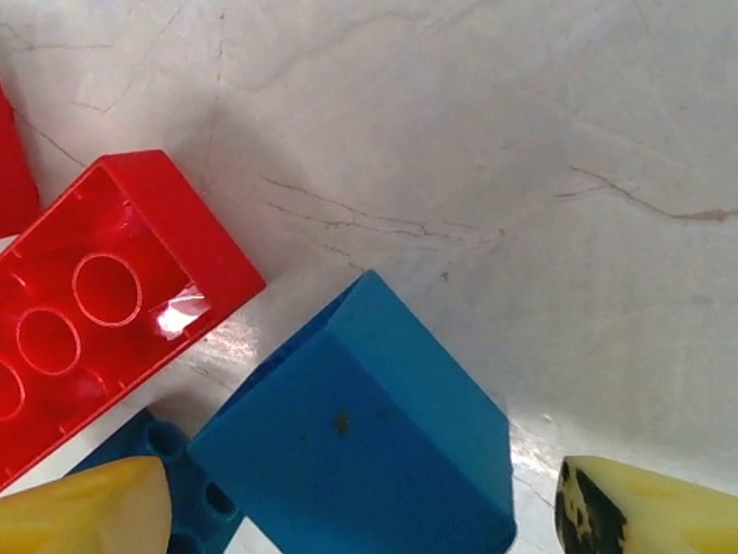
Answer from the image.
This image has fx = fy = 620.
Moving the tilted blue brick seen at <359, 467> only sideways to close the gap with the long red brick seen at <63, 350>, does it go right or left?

left

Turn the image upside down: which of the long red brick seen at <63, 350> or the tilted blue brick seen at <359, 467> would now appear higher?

the tilted blue brick

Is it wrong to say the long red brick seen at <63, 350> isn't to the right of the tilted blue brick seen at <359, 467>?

no

